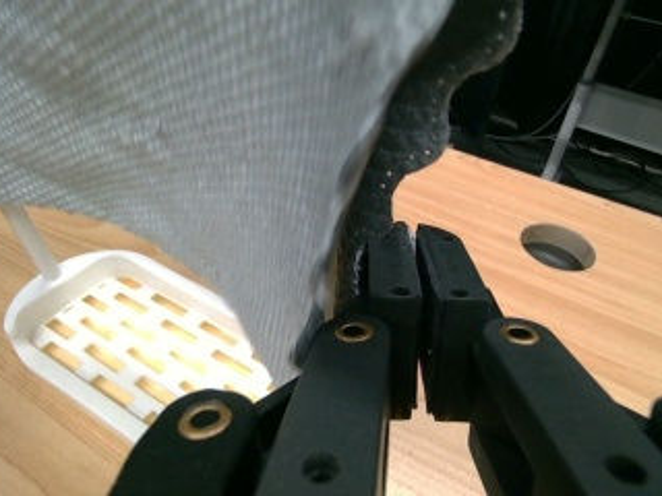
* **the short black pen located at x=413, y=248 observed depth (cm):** Not found
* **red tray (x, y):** Not in this picture
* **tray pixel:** x=112, y=333
